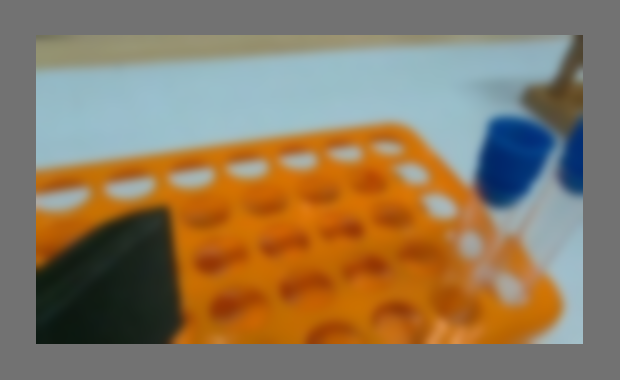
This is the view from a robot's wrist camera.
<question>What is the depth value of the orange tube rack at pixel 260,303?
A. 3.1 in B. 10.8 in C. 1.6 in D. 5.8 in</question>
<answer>D</answer>
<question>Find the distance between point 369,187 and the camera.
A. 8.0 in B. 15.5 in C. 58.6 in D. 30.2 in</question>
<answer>A</answer>
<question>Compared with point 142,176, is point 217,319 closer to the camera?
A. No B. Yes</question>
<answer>B</answer>
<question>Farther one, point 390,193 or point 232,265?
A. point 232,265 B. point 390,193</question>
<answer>B</answer>
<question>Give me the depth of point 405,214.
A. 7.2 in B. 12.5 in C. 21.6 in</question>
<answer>A</answer>
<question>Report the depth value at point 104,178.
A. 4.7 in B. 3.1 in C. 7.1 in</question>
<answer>C</answer>
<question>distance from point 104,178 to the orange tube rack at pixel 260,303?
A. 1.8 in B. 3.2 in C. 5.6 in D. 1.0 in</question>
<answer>B</answer>
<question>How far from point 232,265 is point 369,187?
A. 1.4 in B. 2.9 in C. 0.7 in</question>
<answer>B</answer>
